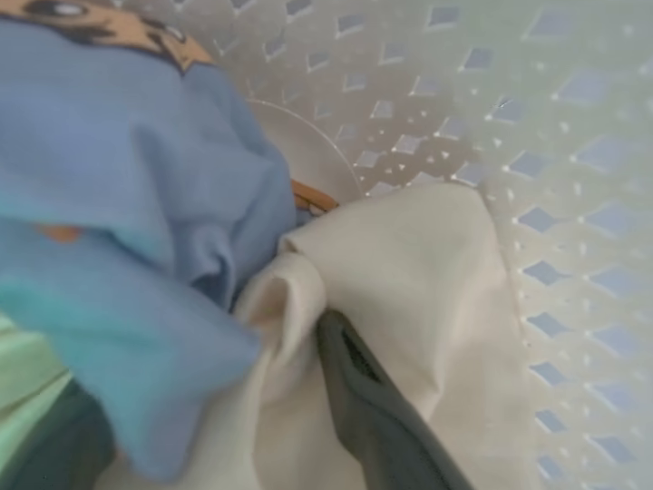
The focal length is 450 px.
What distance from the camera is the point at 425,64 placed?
0.484 ft

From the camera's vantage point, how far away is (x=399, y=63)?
0.479 feet

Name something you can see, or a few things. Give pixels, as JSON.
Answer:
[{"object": "basket wall", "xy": [578, 158]}]

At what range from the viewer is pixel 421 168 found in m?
0.163

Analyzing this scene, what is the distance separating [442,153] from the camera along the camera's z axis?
0.162 metres
